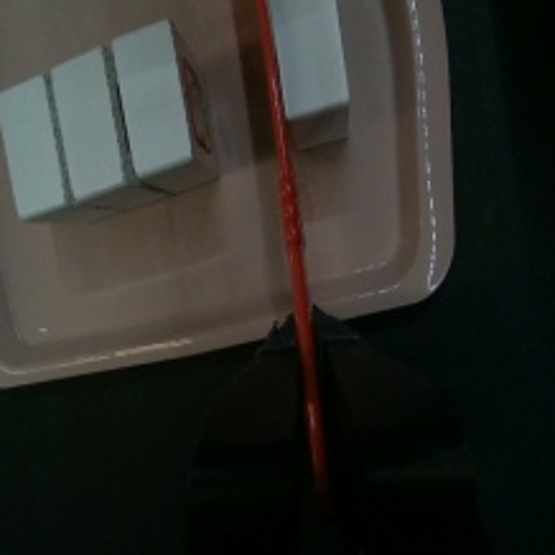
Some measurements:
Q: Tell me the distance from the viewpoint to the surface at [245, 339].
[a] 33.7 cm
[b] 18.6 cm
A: [b] 18.6 cm
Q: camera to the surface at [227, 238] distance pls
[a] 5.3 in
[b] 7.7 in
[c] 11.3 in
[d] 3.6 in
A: [b] 7.7 in
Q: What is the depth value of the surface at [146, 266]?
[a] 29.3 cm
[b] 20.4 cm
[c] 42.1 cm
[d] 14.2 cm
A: [b] 20.4 cm
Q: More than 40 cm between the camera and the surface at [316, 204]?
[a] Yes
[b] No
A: [b] No
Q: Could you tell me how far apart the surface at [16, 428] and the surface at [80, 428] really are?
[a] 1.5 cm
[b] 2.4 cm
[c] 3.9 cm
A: [c] 3.9 cm
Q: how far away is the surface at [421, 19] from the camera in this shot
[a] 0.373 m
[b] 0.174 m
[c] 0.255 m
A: [b] 0.174 m
